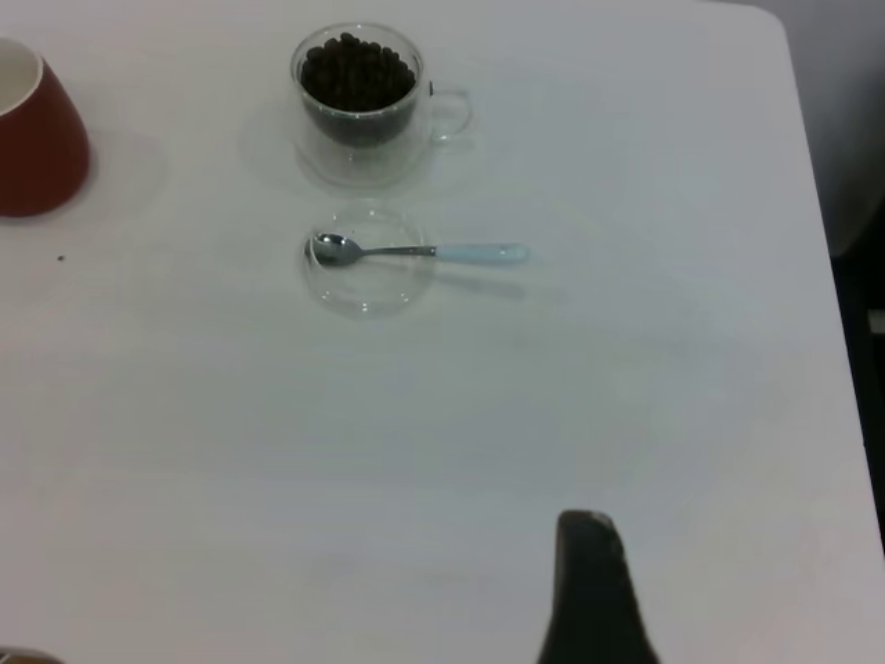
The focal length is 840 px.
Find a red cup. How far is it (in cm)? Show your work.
Location: (36, 133)
Edges: (45, 61), (45, 212)
Apparent span = 212 - 61 = 151 px
True span ≈ 9.9 cm
Distance = focal length × true span / apparent span = 840 × 9.9 / 151 = 55.1 cm
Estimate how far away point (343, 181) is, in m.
0.591
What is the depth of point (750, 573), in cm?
46.7
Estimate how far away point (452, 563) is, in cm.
46.2
